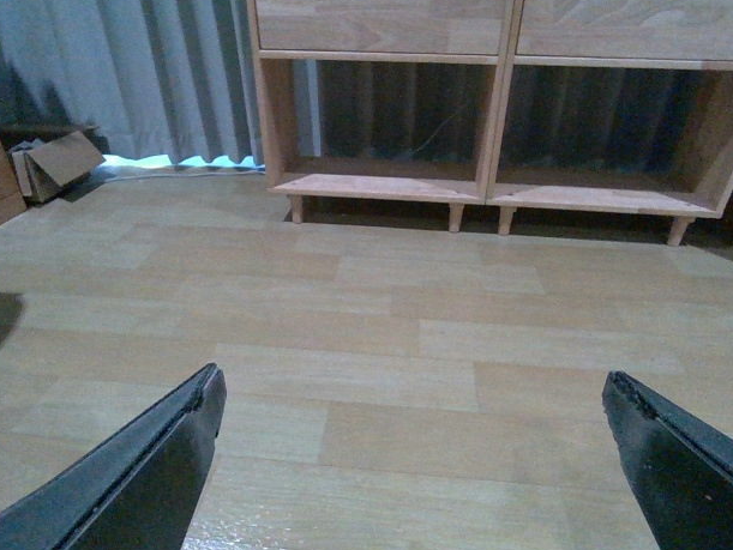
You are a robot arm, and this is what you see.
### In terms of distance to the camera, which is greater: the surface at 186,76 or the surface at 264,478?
The more distant is the surface at 186,76.

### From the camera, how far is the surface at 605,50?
Somewhere near 103.6 cm.

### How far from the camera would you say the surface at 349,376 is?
83.6 cm, roughly.

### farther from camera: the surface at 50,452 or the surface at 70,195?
The surface at 70,195 sits farther back.

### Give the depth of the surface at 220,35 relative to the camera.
Its depth is about 150.4 cm.

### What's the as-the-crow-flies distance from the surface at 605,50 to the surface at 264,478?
108.3 cm

